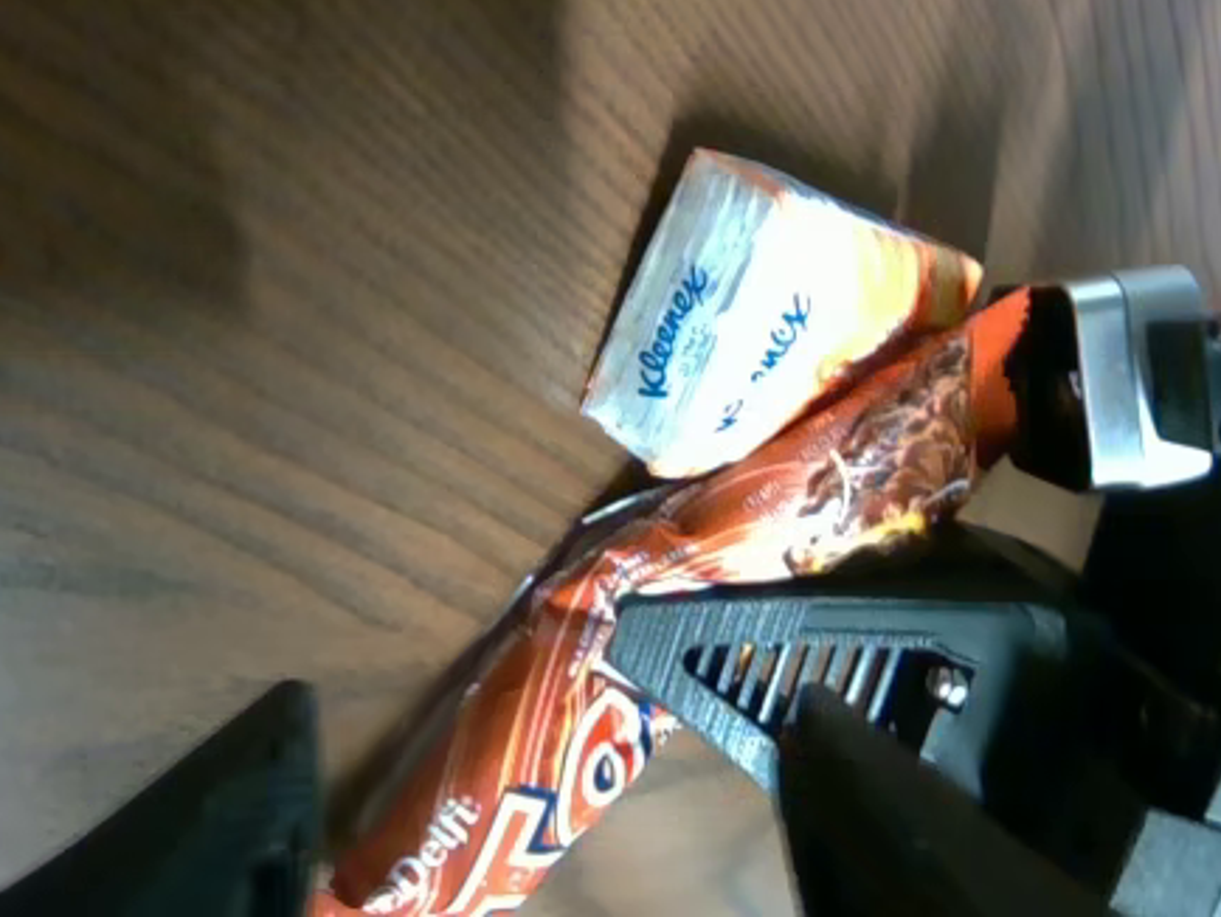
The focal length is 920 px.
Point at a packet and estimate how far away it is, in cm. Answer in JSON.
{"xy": [783, 285], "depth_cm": 15.3}
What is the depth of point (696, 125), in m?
0.168
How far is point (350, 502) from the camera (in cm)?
15.1
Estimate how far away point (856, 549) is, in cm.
17.6
